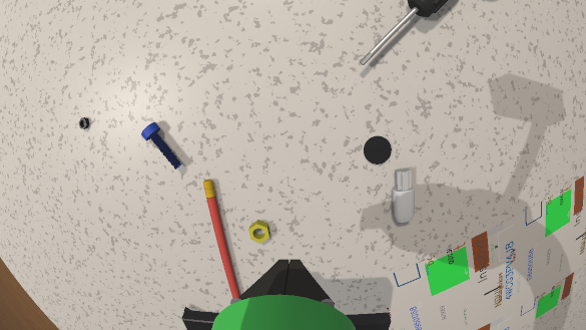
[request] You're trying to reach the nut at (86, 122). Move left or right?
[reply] I'm going with left.
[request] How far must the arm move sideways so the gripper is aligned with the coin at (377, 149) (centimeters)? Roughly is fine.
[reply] 6 cm to the right to line up with the coin at (377, 149).
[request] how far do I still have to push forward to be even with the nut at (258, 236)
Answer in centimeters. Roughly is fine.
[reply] 8 cm more.
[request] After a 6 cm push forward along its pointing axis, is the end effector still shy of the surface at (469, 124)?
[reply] yes
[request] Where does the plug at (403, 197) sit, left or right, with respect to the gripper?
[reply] From what I can see, right.
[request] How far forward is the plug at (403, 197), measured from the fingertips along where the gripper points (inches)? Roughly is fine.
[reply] 3 in from the fingertips.
